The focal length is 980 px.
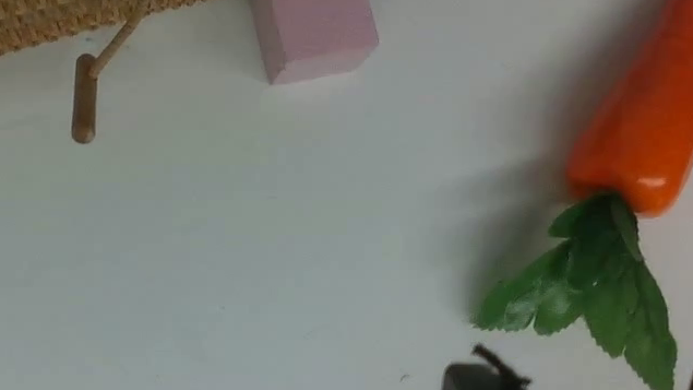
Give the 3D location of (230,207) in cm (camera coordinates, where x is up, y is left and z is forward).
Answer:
(-0.5, 4.3, 36.7)

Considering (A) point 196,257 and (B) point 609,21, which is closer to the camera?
(A) point 196,257

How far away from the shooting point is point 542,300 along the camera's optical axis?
14.74 inches

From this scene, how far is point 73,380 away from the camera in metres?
0.34

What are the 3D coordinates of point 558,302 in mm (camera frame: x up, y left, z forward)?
(-39, -76, 374)

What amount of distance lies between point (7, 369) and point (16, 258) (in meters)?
0.04

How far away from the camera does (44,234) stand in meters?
0.35

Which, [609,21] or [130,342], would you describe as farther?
[609,21]

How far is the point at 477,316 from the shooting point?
0.38 m

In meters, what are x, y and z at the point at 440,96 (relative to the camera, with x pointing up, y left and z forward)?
(0.039, -0.036, 0.394)

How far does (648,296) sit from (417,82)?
11.5cm

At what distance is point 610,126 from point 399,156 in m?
0.08

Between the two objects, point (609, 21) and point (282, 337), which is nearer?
point (282, 337)

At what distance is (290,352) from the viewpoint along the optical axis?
0.36 m

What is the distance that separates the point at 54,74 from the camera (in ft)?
1.18

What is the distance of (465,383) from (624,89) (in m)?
0.30

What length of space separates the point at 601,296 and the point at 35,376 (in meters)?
0.20

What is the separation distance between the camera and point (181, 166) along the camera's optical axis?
36.4 centimetres

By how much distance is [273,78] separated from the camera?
1.211 feet

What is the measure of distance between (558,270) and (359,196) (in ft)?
0.25

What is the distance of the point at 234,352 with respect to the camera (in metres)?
0.36
